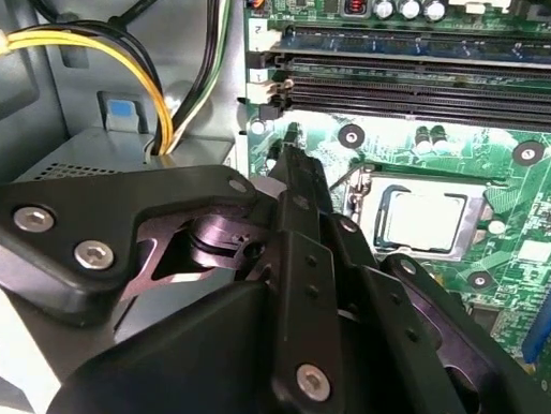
Tell me by how much point (276, 60) is farther from the camera than point (378, 328). Measure in mm. Roughly is fine. Just the number.

81

Tell me by how much point (178, 129) is farther from the camera than point (326, 187). Measure in mm. Roughly is fine. Just the number.

49

Tell me by how much point (494, 329) is farther from the camera than point (323, 235). Measure in mm. Roughly is fine. Just the number.

118

Is point (193, 254) in excess of 200 mm from the lens? (Y/N)

N.

